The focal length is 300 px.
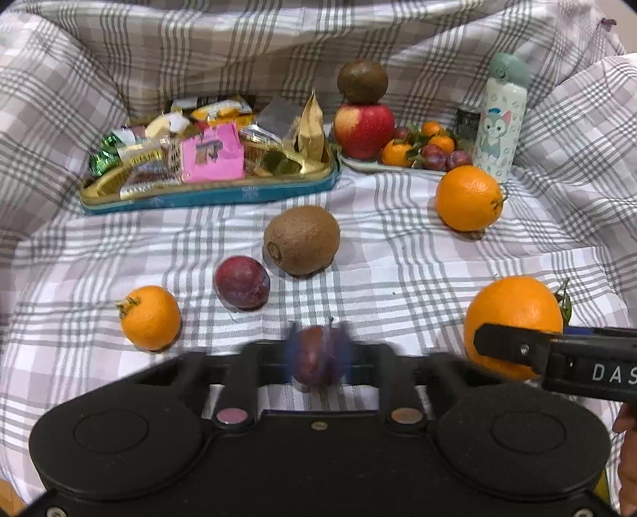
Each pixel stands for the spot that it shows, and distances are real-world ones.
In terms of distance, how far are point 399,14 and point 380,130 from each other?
0.17 m

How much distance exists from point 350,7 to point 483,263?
36.4 cm

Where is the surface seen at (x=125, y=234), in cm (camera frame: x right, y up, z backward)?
(-19.6, 2.4, -25.1)

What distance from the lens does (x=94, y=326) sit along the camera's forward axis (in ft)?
0.59

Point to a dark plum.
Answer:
[319, 359]

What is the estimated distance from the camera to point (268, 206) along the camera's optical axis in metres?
0.27

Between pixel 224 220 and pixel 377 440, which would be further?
pixel 224 220

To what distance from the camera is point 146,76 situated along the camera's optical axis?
0.32 m

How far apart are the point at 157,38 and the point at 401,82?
34.8cm

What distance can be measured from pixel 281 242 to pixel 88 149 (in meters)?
0.32

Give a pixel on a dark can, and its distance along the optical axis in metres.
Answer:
(467, 119), 0.382 metres

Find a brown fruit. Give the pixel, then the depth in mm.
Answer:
(362, 82), 291 mm

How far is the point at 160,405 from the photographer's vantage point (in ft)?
0.19

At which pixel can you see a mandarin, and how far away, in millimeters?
(150, 317), 166 millimeters

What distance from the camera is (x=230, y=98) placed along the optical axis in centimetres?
37.7

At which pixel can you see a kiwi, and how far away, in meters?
(301,245), 0.213 meters

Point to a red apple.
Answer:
(364, 129)

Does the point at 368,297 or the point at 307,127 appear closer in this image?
the point at 368,297

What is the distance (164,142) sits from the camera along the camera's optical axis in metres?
0.28

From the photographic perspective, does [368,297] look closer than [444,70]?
Yes

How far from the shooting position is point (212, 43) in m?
0.28

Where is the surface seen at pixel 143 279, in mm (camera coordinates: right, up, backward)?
(-147, -18, -217)

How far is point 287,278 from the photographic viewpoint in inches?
9.17
